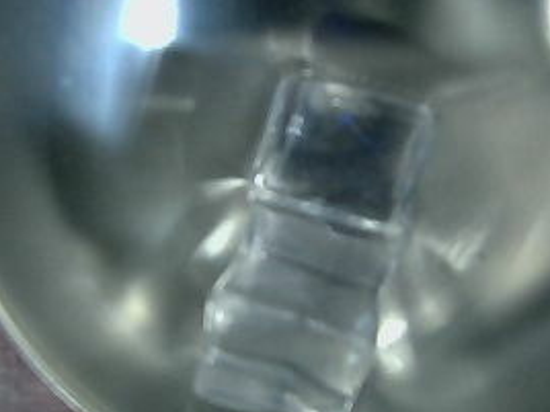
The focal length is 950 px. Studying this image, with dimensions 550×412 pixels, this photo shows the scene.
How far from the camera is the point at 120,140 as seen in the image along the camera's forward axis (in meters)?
0.13

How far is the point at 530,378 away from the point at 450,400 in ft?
0.03

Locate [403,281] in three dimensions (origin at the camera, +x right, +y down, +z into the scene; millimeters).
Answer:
(17, 10, 122)

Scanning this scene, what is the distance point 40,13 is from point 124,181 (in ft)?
0.08

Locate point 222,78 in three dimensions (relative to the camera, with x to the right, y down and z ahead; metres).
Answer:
(-0.007, -0.017, 0.130)

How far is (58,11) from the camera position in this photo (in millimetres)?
122

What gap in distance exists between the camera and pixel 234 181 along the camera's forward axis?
126 millimetres

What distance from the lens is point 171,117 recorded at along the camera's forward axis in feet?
0.42

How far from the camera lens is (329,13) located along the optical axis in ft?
0.43

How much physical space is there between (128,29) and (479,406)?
2.62 inches

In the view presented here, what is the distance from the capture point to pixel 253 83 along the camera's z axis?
5.11 inches

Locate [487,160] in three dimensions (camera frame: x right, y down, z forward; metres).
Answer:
(0.027, -0.006, 0.124)

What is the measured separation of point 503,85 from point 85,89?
0.06 m

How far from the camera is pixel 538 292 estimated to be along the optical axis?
0.392ft

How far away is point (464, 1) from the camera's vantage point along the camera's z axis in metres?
0.13

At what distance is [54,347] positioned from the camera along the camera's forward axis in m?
0.11

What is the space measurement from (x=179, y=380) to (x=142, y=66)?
4.3 cm

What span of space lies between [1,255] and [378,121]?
0.05 metres
